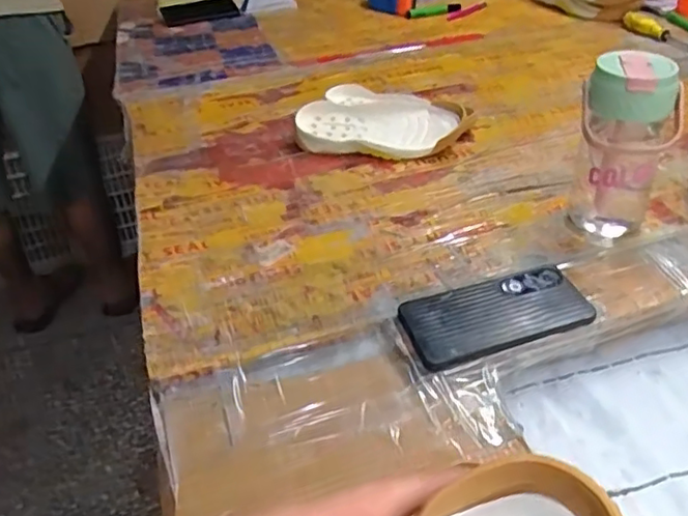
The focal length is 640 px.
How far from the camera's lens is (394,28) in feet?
4.458

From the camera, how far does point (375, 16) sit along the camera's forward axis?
4.689 feet

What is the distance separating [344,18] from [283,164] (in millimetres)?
666

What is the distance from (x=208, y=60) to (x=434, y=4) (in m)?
0.604

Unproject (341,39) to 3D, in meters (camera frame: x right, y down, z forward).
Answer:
(-0.005, -0.456, 1.319)

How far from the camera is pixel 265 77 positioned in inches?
43.66

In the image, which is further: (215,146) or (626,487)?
(215,146)

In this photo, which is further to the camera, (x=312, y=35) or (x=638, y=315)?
(x=312, y=35)

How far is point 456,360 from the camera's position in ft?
1.782

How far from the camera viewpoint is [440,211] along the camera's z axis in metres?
0.746

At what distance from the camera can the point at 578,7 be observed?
137.3cm

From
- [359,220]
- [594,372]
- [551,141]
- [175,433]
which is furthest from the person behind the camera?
[551,141]

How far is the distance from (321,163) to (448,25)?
0.661 m

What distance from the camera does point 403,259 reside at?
67.6cm

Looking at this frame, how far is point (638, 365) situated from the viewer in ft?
1.975

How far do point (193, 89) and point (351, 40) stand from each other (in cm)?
40.4

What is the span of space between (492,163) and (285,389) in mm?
440

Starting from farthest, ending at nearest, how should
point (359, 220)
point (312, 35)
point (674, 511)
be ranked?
point (312, 35) → point (359, 220) → point (674, 511)

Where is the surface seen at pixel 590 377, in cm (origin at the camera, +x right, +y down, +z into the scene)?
(23.3, 11.3, 59.6)

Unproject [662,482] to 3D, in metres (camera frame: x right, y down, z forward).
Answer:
(0.252, 0.177, 0.497)

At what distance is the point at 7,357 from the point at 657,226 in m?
1.535

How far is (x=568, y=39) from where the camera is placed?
1198mm

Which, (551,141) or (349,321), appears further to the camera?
(551,141)
